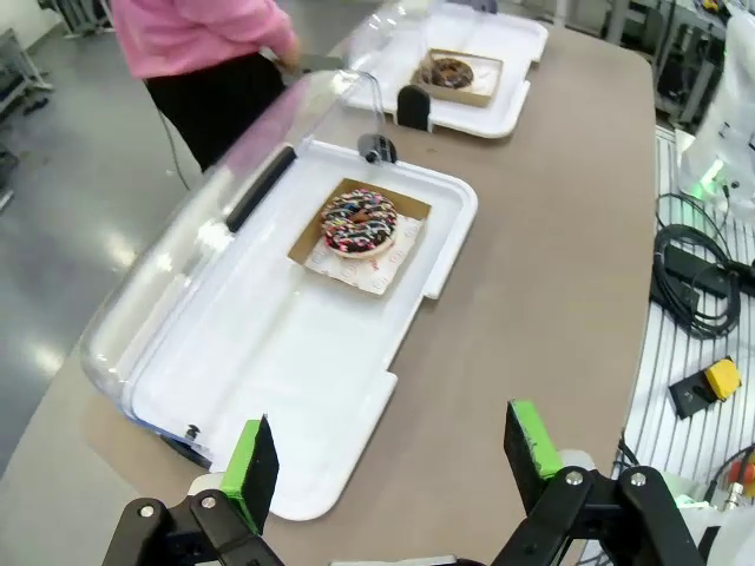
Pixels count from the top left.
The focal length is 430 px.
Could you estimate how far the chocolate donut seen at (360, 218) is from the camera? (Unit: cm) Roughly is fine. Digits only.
51
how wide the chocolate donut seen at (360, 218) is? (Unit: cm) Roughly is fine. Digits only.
9
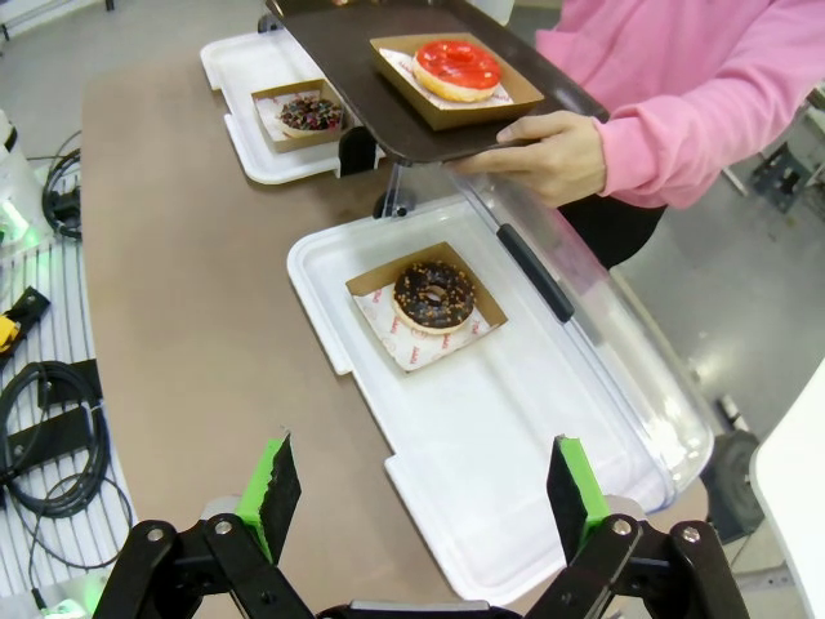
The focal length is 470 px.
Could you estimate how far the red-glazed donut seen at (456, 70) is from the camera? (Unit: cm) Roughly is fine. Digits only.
40
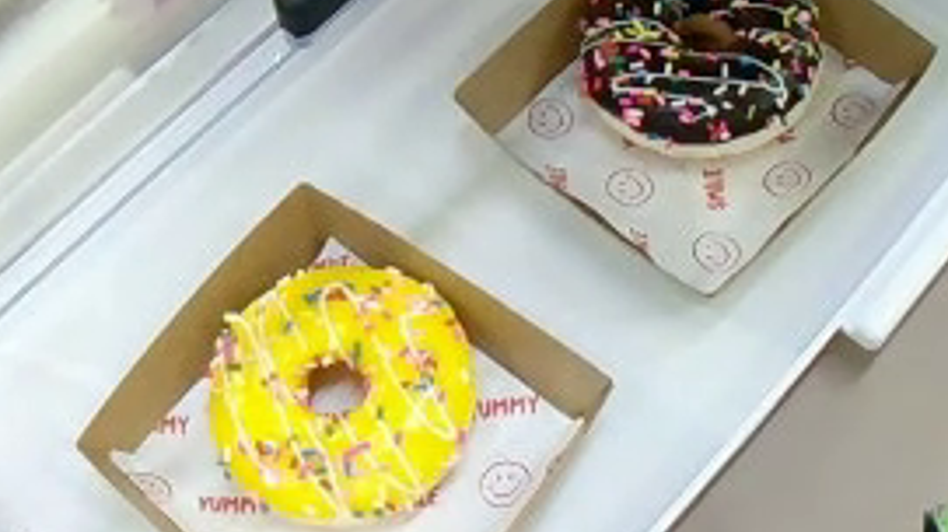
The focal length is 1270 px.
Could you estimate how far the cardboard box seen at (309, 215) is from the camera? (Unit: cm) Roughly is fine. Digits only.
46
